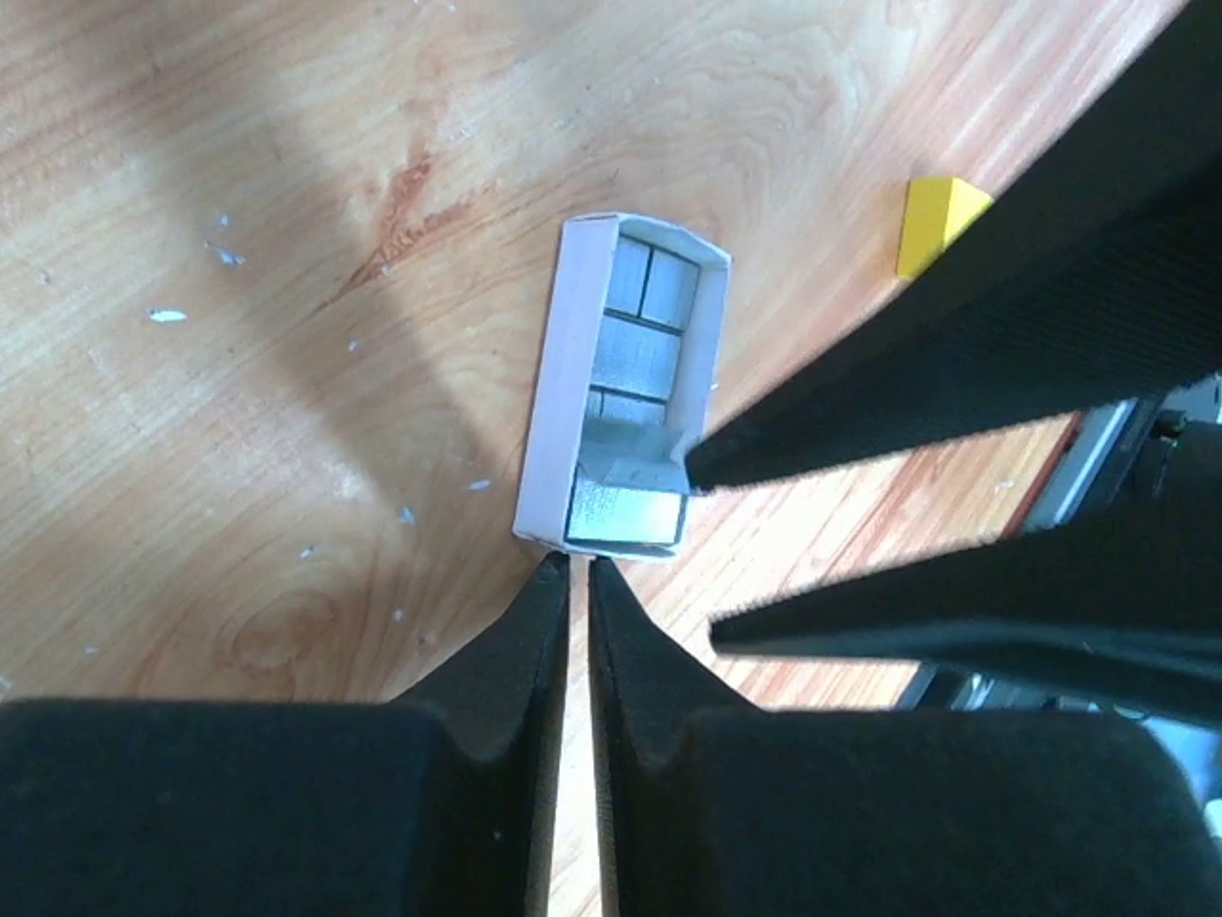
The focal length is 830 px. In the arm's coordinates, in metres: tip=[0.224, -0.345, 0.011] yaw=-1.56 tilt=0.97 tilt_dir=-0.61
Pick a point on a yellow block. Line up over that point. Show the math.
Yellow block: pixel (948, 201)
Where the gripper would land: (574, 569)
Gap right in the picture ~ 0.112 m
Gap up in the picture ~ 0.078 m
Picture right, in the arm's axes = (cos(yaw), sin(yaw)) = (cos(-1.56), sin(-1.56)) = (0.011, -1.000)
Picture up, in the arm's axes = (-sin(yaw), cos(yaw)) = (1.000, 0.011)
Move = gap right * picture right + gap up * picture up = 0.112 * (0.011, -1.000) + 0.078 * (1.000, 0.011) = (0.079, -0.111) m
Goal = tip + move = (0.224, -0.345) + (0.079, -0.111) = (0.303, -0.456) m
Distance to move = sqrt(0.079**2 + (-0.111)**2) = 0.136 m
Lined up before moving (within 0.02 m)? 0.136 >= 0.02, so no
